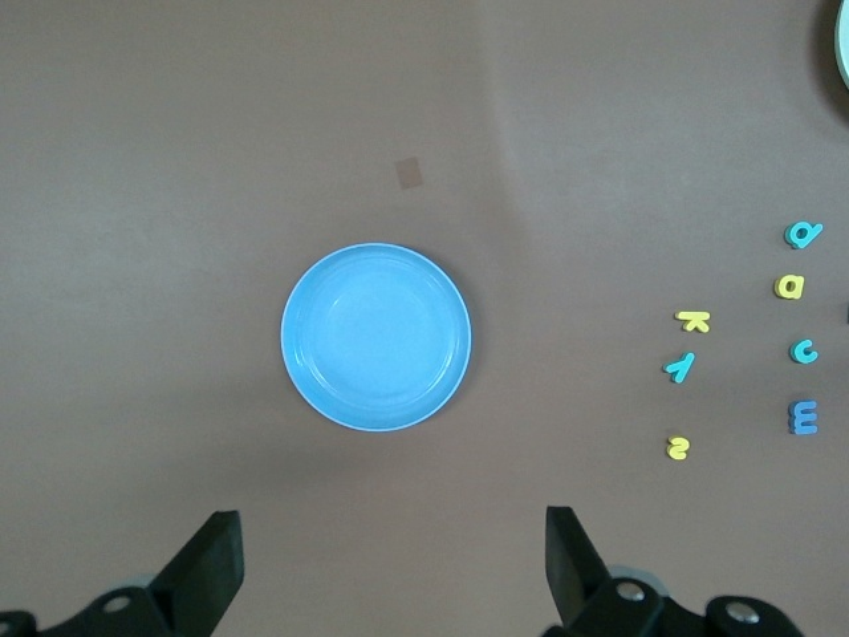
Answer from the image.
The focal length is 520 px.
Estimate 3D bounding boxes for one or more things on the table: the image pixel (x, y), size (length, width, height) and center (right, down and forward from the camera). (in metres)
1. blue plate: [376, 336]; [0.193, 0.193, 0.019]; [-0.050, 0.021, 0.549] m

